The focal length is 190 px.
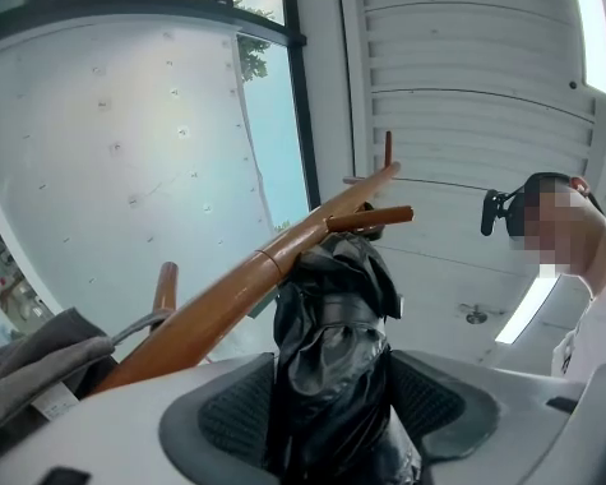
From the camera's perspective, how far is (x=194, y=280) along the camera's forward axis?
3.111ft

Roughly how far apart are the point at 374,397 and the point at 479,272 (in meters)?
2.034

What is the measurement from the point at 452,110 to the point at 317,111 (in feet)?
3.313

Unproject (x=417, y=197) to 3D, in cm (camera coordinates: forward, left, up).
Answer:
(145.4, -96.4, 40.8)

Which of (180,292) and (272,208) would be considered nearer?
(180,292)

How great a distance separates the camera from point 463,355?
70.22 inches

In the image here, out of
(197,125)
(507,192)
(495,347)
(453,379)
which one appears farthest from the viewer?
(495,347)

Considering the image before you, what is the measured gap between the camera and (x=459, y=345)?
1.764 m

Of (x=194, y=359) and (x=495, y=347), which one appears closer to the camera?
(x=194, y=359)

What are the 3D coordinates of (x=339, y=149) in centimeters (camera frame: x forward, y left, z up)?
(142.3, -27.1, 72.8)

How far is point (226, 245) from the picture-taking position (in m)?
1.090

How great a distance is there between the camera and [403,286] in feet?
6.309

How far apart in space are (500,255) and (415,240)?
2.671 feet

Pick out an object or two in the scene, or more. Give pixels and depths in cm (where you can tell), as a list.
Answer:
- umbrella (336, 358)
- coat rack (232, 299): 11.7 cm

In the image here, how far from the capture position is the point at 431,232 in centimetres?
150.0

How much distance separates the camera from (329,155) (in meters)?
1.487

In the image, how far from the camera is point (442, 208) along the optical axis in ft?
4.485

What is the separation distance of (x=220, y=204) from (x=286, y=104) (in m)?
0.902
